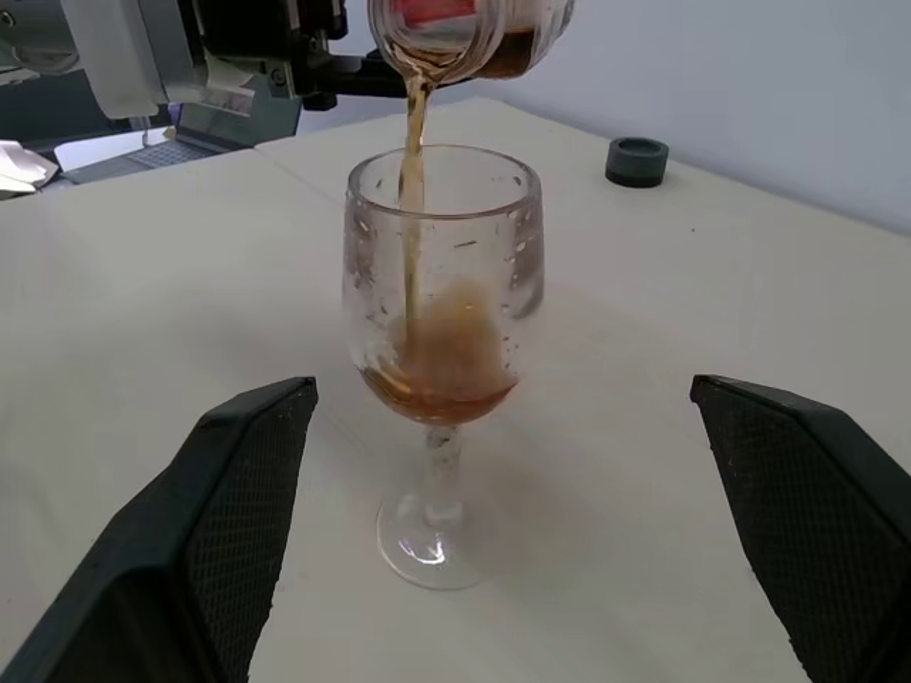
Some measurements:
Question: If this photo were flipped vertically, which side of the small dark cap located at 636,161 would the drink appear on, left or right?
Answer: left

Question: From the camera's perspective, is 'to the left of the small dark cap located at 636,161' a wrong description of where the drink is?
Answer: no

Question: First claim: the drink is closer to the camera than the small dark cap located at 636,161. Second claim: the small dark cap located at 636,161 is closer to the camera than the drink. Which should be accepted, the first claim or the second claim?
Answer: the first claim

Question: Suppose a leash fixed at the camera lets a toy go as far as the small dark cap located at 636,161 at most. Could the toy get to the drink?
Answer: yes

